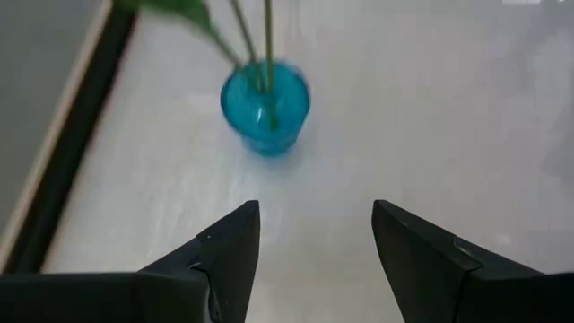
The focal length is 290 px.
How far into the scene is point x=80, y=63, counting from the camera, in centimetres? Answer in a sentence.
Seen from the camera, point x=80, y=63 lies at a depth of 29.9 centimetres.
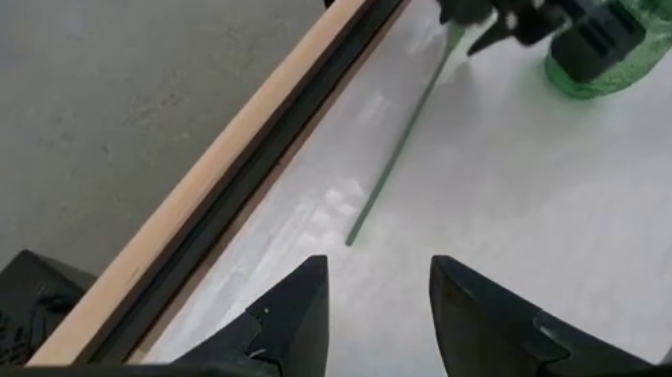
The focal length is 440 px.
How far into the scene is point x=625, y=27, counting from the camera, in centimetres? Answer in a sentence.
Seen from the camera, point x=625, y=27 lies at a depth of 27.2 centimetres.
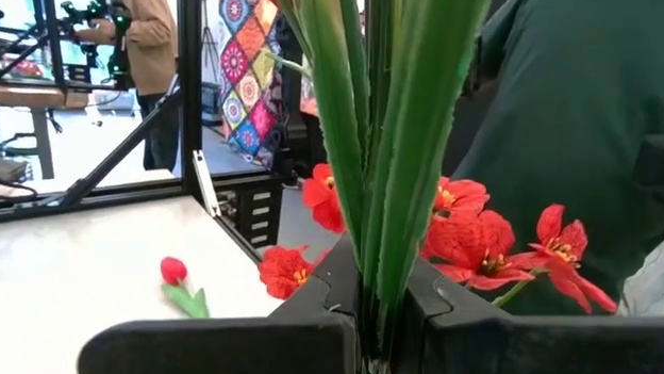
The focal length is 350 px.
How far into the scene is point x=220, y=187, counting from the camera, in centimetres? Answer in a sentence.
Seen from the camera, point x=220, y=187 lies at a depth of 81.8 centimetres.
